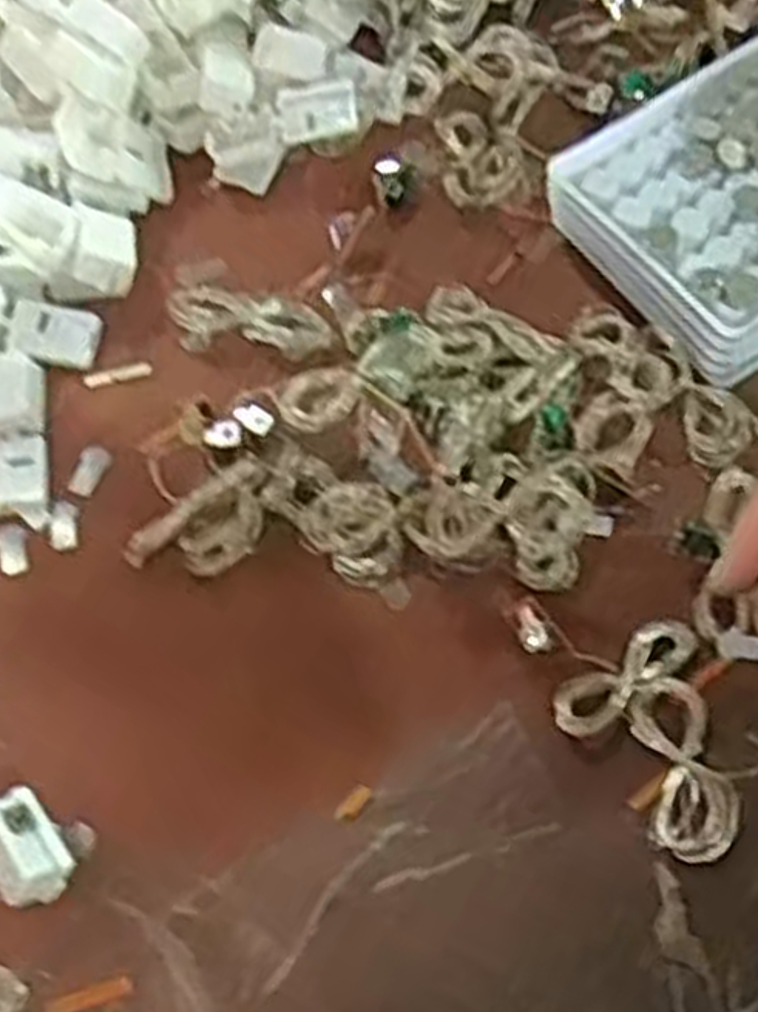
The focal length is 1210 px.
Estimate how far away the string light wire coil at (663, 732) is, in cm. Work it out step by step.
Endpoints: (589, 668), (722, 860)
Actual size ≈ 6.7 cm
Size in the image = sqrt((722 - 589)^2 + (860 - 668)^2) = 234 px
Distance from the camera = focal length * actual size / size in the image = 1210 * 6.7 / 234 = 34.6 cm
